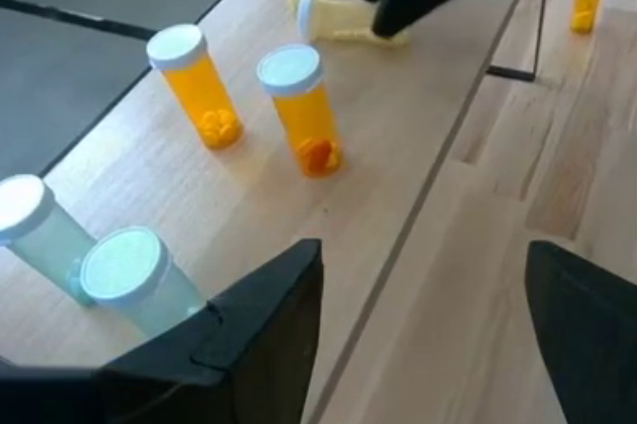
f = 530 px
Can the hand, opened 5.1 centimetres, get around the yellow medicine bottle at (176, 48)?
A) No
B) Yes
B) Yes
